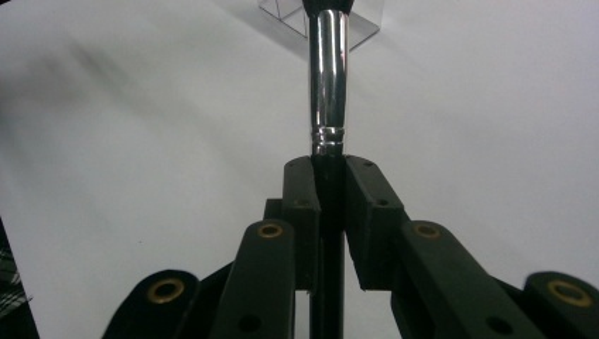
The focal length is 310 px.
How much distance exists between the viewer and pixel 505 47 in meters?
0.261

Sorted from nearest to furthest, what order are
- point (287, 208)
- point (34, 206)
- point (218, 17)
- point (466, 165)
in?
point (287, 208) → point (466, 165) → point (34, 206) → point (218, 17)

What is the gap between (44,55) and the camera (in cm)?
33.2

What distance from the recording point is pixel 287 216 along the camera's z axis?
0.237 feet

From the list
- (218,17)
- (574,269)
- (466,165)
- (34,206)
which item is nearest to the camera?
(574,269)

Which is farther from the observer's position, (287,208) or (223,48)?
(223,48)

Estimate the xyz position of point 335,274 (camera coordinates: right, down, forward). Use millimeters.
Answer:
(11, 32, 92)

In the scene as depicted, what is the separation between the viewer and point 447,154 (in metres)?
0.217

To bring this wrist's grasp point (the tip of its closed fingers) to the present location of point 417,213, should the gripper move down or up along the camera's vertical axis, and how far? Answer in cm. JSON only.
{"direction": "down", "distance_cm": 2.2}

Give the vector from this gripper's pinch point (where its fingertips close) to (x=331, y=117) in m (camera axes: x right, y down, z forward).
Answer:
(0.000, -0.021, -0.025)

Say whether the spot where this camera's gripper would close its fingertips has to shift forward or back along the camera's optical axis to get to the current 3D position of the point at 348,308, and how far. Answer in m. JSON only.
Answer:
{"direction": "forward", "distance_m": 0.063}

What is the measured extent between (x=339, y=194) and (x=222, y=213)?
14.1 cm

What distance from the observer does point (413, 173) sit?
0.213m

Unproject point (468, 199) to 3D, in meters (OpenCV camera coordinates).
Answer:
(0.110, 0.020, 0.199)

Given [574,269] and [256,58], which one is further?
[256,58]

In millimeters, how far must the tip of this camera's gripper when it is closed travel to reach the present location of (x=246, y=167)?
128

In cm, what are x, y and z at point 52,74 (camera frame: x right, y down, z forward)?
(-25.4, -9.8, 31.5)

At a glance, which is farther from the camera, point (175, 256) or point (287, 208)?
point (175, 256)

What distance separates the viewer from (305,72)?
274 millimetres

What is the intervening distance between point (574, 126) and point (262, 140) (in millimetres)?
226

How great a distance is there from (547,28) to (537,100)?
87 mm

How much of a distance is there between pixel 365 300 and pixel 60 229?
0.220 m

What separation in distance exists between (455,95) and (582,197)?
0.106 meters

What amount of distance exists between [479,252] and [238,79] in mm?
231

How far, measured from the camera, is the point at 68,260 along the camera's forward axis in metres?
0.210

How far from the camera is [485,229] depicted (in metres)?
0.188

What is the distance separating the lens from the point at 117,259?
206 millimetres
